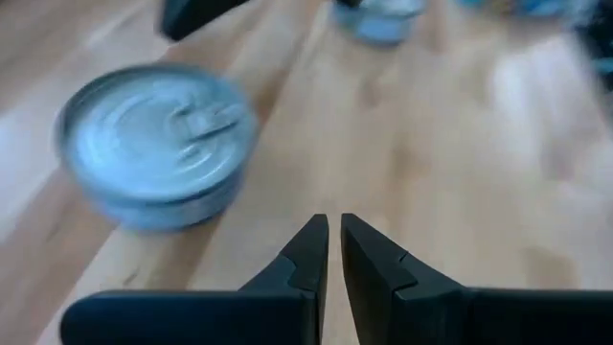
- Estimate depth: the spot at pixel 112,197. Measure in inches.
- about 5.0in
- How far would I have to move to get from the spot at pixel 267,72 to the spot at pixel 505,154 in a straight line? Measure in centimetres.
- about 19.7cm
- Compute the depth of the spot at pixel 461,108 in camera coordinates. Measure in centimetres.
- about 26.5cm
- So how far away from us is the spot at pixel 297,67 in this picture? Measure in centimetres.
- about 24.5cm
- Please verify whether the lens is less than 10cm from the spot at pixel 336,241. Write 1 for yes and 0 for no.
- 0
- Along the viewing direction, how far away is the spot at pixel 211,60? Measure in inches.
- about 8.9in
